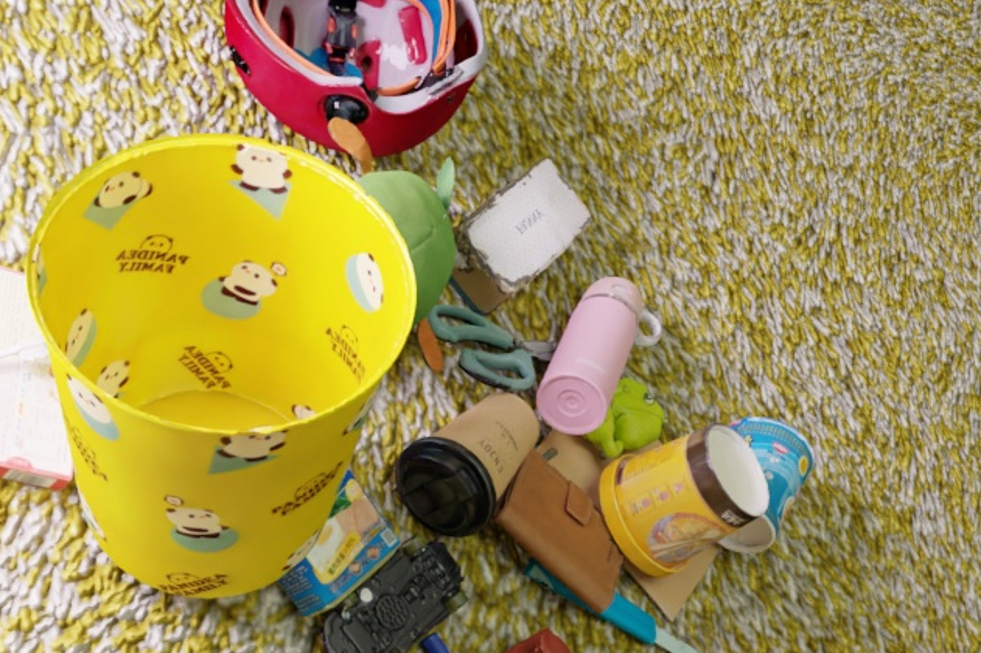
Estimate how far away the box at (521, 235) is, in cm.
136.3
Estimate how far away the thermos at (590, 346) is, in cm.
133.8
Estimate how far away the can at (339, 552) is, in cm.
111.2
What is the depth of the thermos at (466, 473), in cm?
121.2
